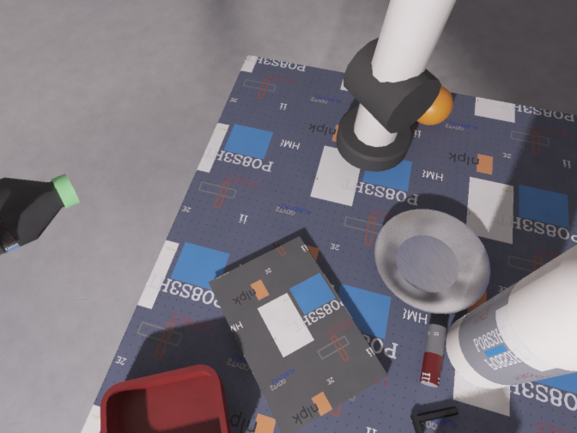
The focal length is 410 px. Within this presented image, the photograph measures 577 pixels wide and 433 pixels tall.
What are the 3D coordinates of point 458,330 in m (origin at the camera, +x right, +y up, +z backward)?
(0.198, -0.133, -0.497)

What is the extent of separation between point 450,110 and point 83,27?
181.1cm

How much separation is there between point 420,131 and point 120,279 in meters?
1.01

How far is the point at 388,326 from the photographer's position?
0.54 m

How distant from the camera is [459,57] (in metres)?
1.77

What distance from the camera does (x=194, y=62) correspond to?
5.692ft

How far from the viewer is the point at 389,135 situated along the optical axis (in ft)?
1.99

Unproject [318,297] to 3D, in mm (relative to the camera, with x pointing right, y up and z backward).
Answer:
(39, -105, -538)

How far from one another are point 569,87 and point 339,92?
1446mm

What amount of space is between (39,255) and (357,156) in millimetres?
1168

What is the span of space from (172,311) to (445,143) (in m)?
0.49

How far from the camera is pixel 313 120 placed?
2.271ft

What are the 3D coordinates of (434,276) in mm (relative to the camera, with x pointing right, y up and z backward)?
(195, -80, -566)

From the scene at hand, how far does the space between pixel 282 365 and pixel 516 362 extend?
244 mm

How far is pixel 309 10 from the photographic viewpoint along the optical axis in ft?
6.25

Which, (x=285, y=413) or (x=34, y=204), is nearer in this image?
(x=34, y=204)

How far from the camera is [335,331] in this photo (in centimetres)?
51.9

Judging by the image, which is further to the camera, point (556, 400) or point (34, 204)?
point (556, 400)

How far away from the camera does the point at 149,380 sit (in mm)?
455

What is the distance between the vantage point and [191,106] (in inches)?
63.77
